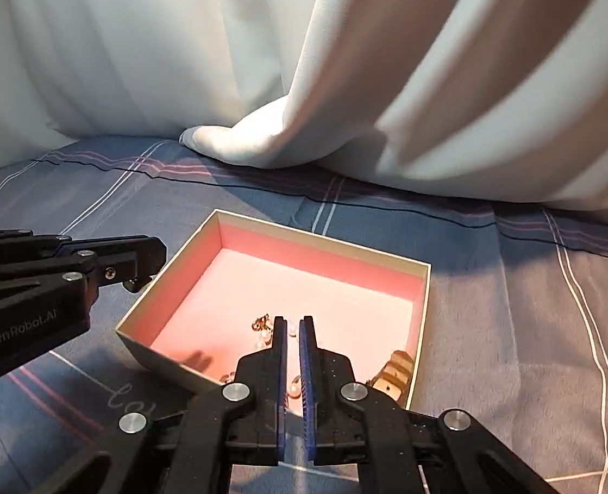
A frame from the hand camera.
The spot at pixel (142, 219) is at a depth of 37 centimeters.
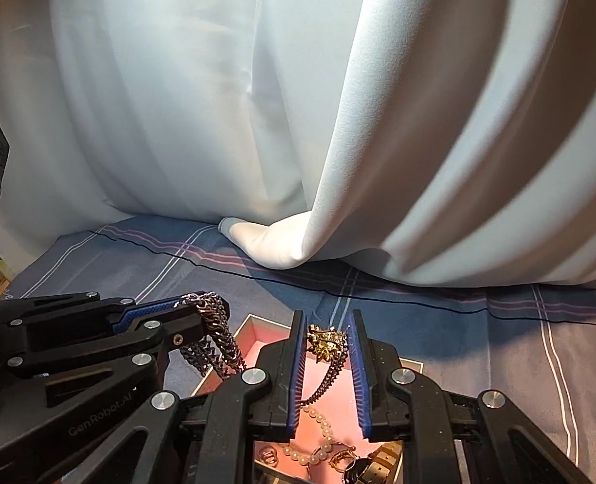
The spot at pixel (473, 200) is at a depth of 24 centimeters.
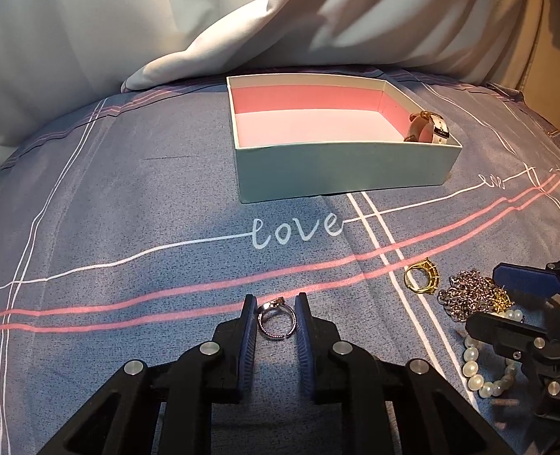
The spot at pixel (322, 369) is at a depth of 7 centimeters.
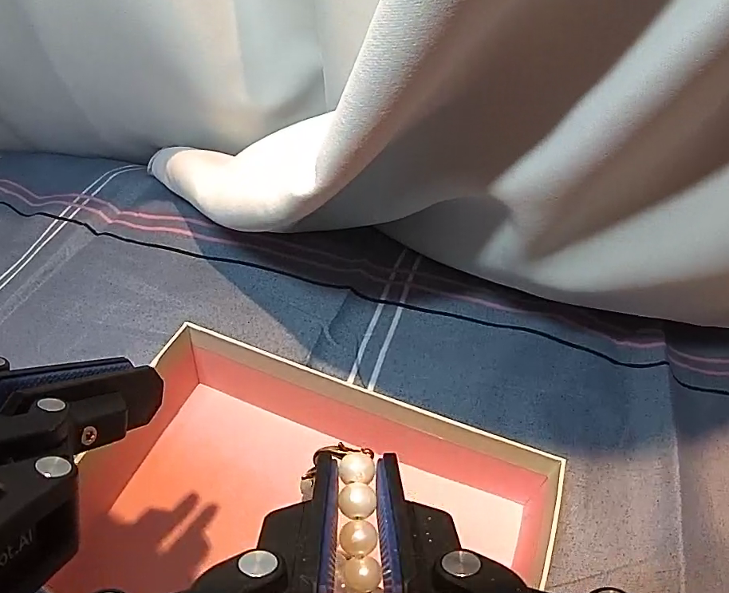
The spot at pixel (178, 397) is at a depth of 25 centimeters.
